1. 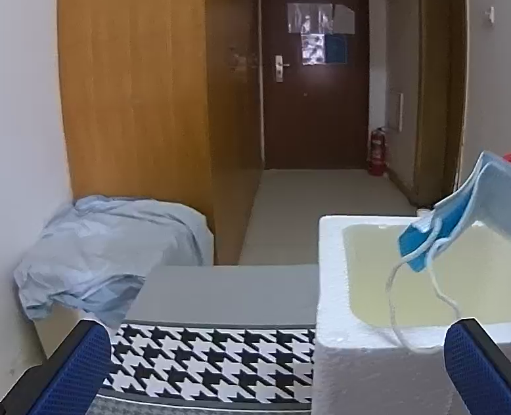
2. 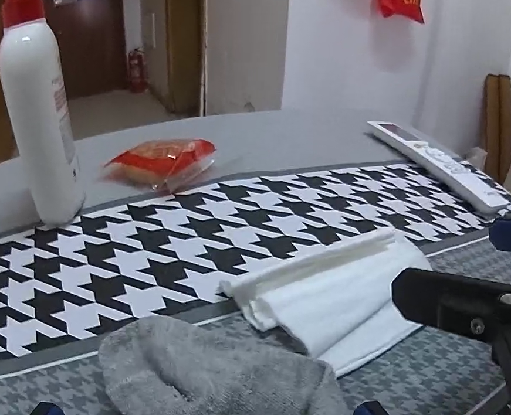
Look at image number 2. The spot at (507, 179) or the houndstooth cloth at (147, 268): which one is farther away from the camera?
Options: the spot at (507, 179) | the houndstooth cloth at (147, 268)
the spot at (507, 179)
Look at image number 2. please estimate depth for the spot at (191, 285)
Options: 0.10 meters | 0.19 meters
0.19 meters
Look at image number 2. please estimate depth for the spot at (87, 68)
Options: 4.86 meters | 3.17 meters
3.17 meters
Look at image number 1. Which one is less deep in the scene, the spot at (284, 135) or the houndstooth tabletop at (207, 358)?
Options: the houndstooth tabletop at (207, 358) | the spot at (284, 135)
the houndstooth tabletop at (207, 358)
